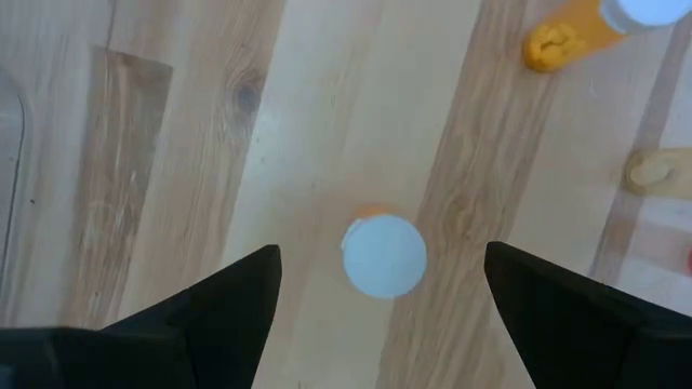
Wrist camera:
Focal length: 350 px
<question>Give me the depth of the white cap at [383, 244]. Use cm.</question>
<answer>approx. 10.9 cm</answer>
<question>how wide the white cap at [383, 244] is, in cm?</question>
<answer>approx. 2.6 cm</answer>
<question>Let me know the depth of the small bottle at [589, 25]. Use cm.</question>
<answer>approx. 12.1 cm</answer>
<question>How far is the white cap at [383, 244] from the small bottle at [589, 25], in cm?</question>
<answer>approx. 10.6 cm</answer>
